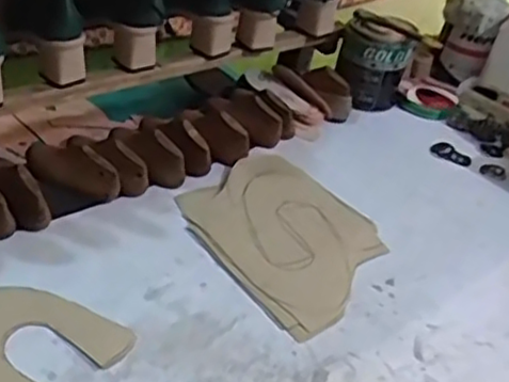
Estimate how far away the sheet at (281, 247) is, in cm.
88.3
